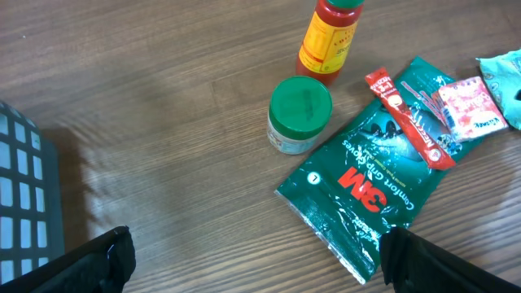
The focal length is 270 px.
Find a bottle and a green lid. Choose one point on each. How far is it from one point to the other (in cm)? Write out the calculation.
Bottle: at (326, 44), depth ≈ 28.8 cm
Green lid: at (301, 105), depth ≈ 27.6 cm
Gap in the image plane ≈ 7.5 cm
Depth gap = 28.8 − 27.6 = 1.2 cm
Total distance = √(gap in the image plane² + depth gap²) = √(7.5² + 1.2²) = 7.6 cm
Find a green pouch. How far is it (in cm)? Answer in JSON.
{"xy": [356, 190], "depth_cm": 31.6}
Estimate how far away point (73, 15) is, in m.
0.42
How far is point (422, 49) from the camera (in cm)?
40.0
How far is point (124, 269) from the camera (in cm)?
8.9
